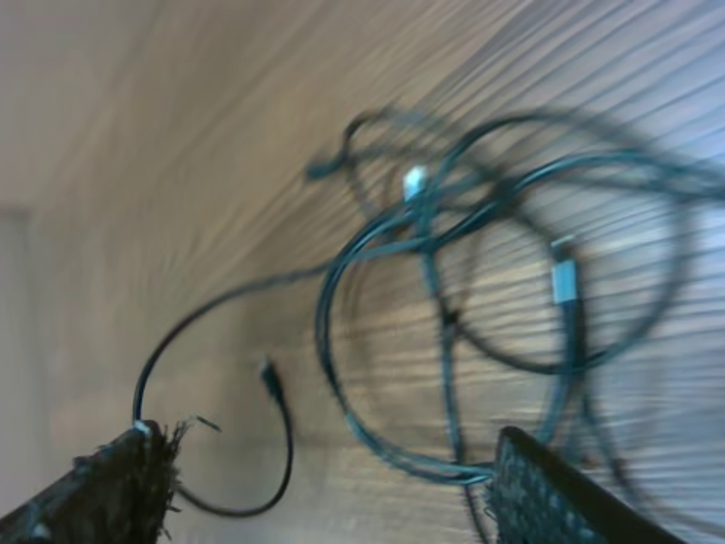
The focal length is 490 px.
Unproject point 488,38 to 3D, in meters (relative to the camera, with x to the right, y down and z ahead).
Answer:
(0.064, -0.120, 0.253)

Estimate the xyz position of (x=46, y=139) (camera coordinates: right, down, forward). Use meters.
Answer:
(-0.476, -0.199, 0.708)

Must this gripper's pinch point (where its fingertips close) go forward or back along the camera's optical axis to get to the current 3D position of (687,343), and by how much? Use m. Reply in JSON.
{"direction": "forward", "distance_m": 0.105}

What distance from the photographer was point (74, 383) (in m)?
0.757

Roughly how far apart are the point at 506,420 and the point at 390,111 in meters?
0.188

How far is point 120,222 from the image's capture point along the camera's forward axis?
60.3 cm

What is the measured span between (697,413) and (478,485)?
0.115 m

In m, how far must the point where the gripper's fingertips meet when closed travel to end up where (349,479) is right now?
0.263

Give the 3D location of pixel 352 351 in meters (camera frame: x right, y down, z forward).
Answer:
(-0.007, 0.053, 0.328)

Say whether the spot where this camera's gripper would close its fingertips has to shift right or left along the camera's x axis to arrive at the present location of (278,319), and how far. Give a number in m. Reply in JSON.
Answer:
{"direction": "left", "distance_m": 0.061}

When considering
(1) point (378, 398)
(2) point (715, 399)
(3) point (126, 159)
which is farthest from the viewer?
(3) point (126, 159)

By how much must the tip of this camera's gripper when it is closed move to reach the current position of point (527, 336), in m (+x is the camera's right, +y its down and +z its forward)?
(0.086, -0.003, 0.150)

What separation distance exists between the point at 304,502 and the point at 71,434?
60.5 cm

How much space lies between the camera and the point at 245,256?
1.349ft

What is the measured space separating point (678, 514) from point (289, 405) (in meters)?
0.254

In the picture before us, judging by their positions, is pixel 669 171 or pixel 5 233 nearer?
pixel 669 171

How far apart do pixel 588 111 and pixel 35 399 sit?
1018mm

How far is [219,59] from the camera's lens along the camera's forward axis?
0.429 metres

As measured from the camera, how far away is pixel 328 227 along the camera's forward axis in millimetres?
339

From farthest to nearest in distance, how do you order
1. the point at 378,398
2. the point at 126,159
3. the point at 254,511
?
the point at 126,159 → the point at 254,511 → the point at 378,398

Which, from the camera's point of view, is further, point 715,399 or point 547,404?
point 547,404

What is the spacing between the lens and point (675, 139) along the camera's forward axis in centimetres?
20.0

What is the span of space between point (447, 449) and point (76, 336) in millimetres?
678

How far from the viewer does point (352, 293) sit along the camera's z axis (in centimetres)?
32.6

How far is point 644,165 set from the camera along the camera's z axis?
208 millimetres

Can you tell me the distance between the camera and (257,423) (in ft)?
1.338

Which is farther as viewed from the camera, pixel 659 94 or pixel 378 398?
pixel 378 398
